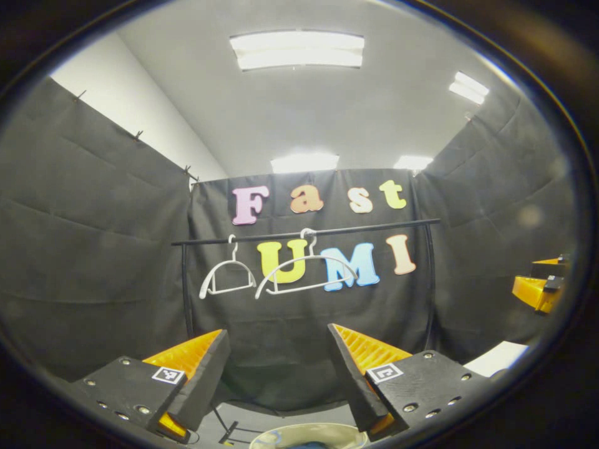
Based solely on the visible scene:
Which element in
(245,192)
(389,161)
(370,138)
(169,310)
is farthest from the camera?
(389,161)

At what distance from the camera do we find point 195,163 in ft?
6.808

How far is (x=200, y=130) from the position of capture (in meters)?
2.258

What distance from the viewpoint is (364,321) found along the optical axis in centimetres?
103.6

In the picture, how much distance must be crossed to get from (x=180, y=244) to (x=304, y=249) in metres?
0.799

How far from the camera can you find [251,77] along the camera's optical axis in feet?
5.195

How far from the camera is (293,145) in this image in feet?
9.182

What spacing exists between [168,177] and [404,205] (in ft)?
5.613

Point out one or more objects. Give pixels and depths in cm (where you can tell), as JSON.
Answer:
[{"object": "cream laundry hamper", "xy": [313, 431]}, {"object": "black clothes rail", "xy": [350, 229], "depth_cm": 61.9}]

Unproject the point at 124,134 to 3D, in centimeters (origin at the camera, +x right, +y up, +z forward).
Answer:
(-105.8, 65.8, 74.6)

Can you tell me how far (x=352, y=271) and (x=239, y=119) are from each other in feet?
8.286

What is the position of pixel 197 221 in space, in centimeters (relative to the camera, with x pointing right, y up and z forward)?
(-74.4, 3.0, 132.5)

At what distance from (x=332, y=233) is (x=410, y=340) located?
43.29 inches

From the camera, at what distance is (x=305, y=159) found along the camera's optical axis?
117.83 inches

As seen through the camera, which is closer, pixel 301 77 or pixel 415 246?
pixel 415 246

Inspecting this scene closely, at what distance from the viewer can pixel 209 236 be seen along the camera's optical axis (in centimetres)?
130.2

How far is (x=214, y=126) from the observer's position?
2.249m

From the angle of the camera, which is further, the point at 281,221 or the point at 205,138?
the point at 205,138
